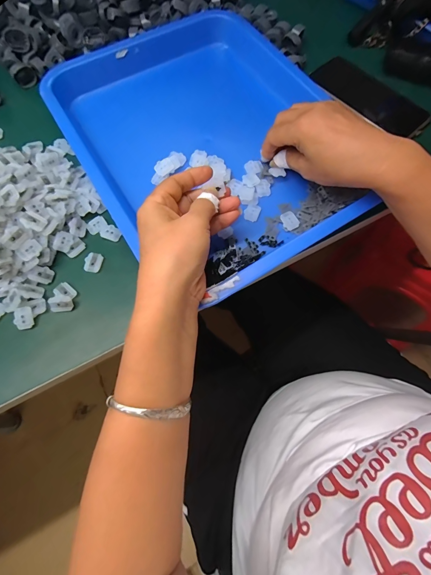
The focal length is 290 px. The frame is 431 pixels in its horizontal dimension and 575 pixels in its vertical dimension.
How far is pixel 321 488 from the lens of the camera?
26.7cm

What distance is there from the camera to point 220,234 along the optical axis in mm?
319

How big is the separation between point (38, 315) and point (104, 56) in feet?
1.152

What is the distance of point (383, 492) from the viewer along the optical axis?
0.227 metres

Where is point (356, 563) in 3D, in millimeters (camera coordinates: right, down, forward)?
(94, 182, 196)

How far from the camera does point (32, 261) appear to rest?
0.973ft

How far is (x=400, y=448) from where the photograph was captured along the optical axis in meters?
0.253

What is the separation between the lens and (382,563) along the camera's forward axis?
19.2 cm

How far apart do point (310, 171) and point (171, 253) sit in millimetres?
176

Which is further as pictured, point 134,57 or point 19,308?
point 134,57

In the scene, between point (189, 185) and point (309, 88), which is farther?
point (309, 88)

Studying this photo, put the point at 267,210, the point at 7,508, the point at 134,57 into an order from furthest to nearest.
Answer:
1. the point at 7,508
2. the point at 134,57
3. the point at 267,210

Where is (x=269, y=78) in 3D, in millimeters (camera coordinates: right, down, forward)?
(77, -294, 394)

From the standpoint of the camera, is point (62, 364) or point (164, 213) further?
point (62, 364)

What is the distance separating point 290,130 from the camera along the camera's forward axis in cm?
27.7

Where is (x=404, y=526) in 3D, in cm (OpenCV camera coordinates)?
(13.3, 16.7, 20.6)

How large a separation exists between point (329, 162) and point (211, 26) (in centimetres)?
31.1

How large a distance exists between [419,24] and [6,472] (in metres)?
1.520

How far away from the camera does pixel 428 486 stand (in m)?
0.220

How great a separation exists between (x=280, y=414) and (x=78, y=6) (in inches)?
25.82

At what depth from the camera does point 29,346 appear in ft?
0.966

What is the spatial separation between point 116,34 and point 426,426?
2.041 feet

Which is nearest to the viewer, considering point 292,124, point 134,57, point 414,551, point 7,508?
point 414,551
